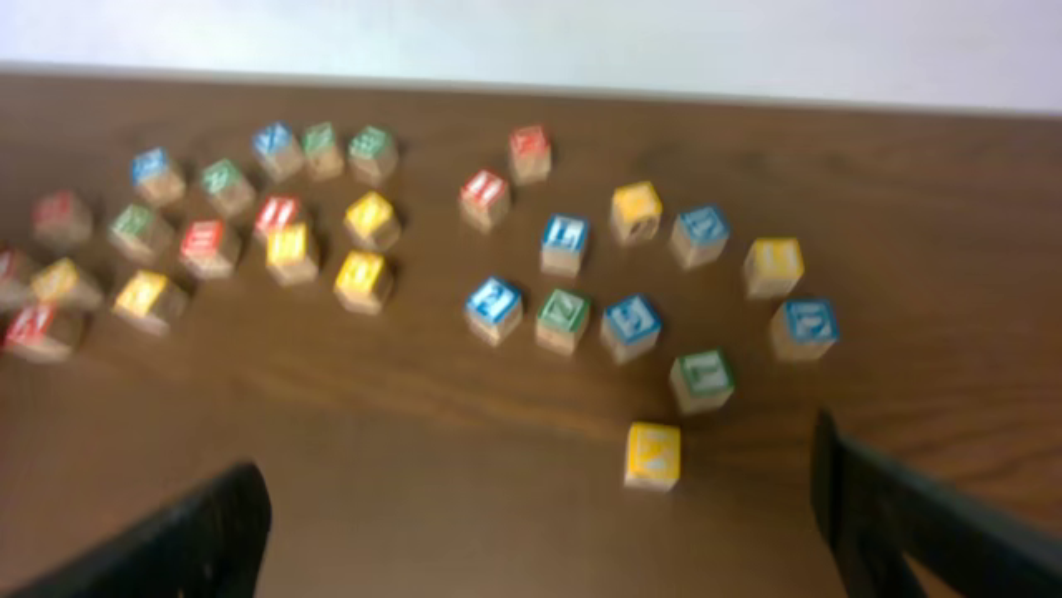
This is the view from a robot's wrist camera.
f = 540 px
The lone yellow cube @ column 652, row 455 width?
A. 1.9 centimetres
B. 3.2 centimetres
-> B.
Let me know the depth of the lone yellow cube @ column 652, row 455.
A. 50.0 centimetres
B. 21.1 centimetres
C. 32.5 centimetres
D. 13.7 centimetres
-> C.
